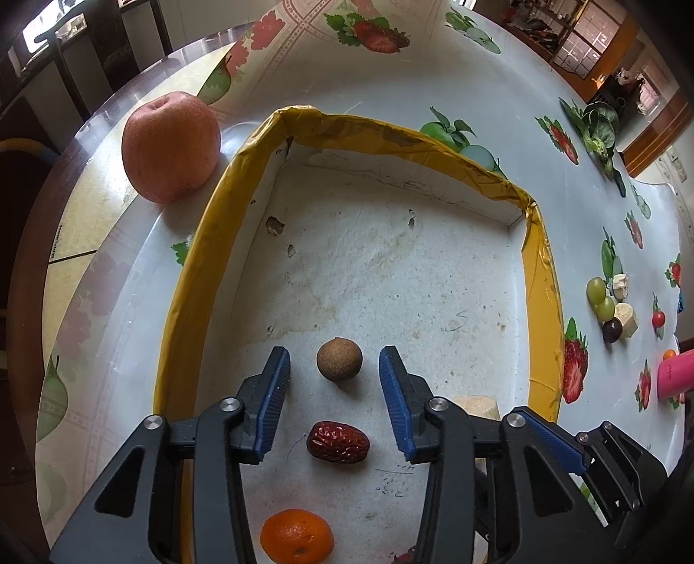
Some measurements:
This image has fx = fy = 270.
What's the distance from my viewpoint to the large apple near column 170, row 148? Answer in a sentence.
Seen from the camera, the large apple near column 170, row 148 lies at a depth of 11 cm.

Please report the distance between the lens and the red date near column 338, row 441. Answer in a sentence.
The z-distance from the camera to the red date near column 338, row 441 is 10 cm.

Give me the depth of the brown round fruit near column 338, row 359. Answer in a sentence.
The camera sees the brown round fruit near column 338, row 359 at a depth of 11 cm.

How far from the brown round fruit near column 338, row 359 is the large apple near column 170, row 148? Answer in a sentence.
In the real scene, the large apple near column 170, row 148 and the brown round fruit near column 338, row 359 are separated by 14 cm, point to point.

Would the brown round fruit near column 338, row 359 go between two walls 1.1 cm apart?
No

